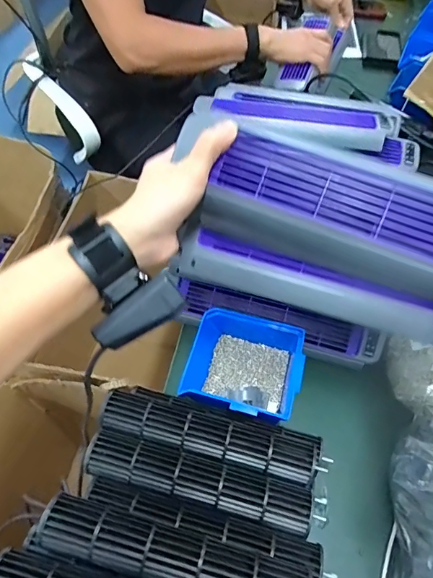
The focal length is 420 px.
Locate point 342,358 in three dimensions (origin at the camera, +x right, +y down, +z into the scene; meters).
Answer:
(0.162, 0.090, 0.542)

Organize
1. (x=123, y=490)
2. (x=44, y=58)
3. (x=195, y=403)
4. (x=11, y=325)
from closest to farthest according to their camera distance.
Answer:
(x=11, y=325) < (x=123, y=490) < (x=195, y=403) < (x=44, y=58)

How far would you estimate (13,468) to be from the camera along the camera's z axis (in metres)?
0.830

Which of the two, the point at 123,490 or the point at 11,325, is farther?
the point at 123,490

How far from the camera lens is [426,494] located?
0.441 metres

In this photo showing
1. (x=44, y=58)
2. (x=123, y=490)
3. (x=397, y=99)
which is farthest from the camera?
(x=44, y=58)

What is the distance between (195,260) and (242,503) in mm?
234

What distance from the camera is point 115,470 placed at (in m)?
0.410

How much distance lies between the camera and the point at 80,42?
37.05 inches

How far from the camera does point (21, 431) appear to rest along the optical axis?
2.704 ft

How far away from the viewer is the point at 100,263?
0.964 feet

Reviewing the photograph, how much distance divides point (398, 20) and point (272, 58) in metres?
0.492

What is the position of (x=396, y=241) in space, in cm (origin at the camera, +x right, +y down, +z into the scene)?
(14.4, -3.8, 33.8)

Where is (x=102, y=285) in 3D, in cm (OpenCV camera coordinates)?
(-8.2, -0.3, 30.2)

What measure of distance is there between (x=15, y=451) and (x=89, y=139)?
68.4cm

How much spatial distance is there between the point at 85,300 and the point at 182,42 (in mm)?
652

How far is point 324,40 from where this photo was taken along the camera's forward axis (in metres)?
0.803

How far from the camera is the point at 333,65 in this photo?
912 mm

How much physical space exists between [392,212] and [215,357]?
0.288 m

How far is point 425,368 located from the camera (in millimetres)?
502

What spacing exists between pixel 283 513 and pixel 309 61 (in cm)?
76.2

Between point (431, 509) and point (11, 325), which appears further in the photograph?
point (431, 509)

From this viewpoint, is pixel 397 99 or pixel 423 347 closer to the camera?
pixel 423 347
